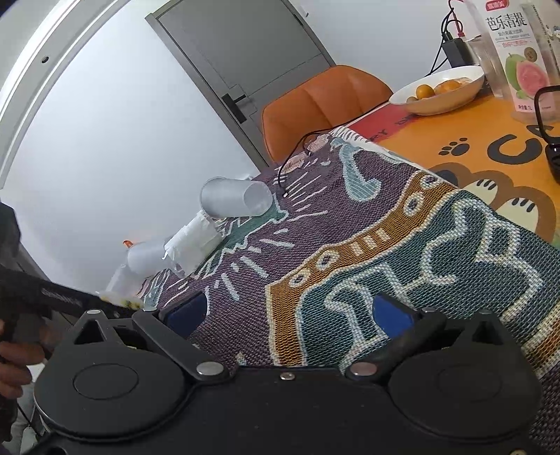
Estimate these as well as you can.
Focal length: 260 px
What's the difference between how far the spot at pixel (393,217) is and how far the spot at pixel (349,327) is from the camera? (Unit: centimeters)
5.2 centimetres
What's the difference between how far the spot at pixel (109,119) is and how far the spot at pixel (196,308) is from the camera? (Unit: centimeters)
132.9 centimetres
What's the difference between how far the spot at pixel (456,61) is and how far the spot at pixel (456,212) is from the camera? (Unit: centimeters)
20.1 centimetres
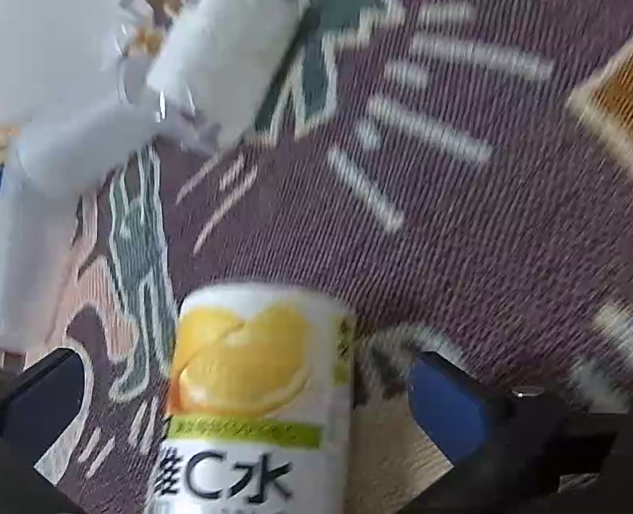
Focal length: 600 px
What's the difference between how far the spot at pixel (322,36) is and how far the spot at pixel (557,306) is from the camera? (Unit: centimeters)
13.8 centimetres
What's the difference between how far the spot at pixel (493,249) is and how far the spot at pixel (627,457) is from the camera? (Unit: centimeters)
11.2 centimetres
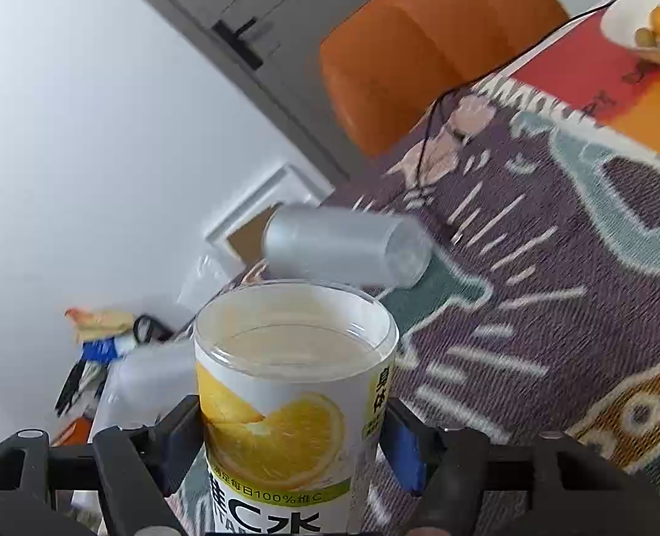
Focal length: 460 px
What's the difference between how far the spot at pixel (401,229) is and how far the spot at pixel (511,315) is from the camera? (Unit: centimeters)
7.3 centimetres
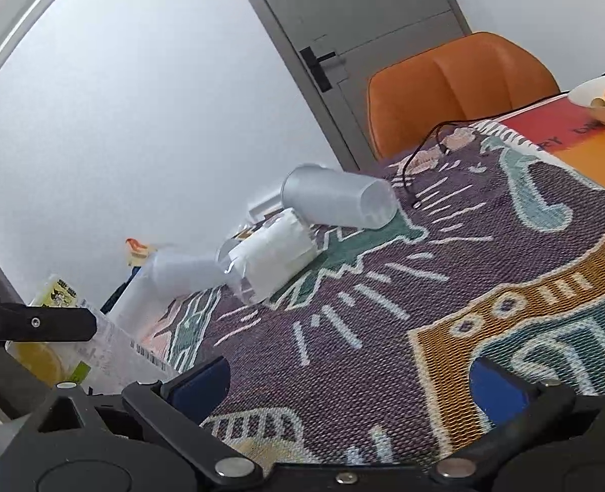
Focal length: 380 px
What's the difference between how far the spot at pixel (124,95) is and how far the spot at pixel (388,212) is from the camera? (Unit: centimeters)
130.5 centimetres
